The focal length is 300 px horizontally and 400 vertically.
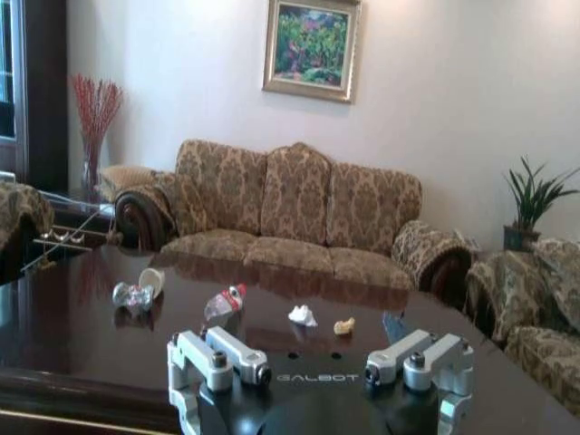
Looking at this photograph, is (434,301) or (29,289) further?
(434,301)

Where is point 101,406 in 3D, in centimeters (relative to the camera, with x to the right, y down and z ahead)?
(-43.4, 31.2, 66.2)

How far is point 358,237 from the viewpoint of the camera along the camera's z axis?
2.446 m

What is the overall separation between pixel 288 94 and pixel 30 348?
7.959ft

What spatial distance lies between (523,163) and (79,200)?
12.663 ft

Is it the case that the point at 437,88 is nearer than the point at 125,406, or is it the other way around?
the point at 125,406

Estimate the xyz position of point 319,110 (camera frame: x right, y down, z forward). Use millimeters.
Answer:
(251, -794, 2769)

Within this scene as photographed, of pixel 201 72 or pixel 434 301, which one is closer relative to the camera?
pixel 434 301

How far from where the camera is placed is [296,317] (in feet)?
3.406

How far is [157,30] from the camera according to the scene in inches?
107.21

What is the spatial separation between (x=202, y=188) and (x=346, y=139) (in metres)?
1.358

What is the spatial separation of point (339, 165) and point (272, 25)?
1148 millimetres

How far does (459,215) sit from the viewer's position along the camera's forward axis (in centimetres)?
280.0

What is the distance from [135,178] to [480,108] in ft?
10.133

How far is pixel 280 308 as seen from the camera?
3.686 ft

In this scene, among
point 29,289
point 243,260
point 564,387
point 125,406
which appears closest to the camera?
point 125,406

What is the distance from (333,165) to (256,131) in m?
0.792

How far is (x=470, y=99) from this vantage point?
2.716 m

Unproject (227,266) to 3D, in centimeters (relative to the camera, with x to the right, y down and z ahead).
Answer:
(-32.7, 16.7, 148.7)

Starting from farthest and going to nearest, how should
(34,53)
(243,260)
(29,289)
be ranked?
(34,53) > (243,260) > (29,289)

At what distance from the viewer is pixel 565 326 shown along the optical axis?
58.17 inches

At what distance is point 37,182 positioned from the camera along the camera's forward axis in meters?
2.500

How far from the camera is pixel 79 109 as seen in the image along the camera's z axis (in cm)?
258.2
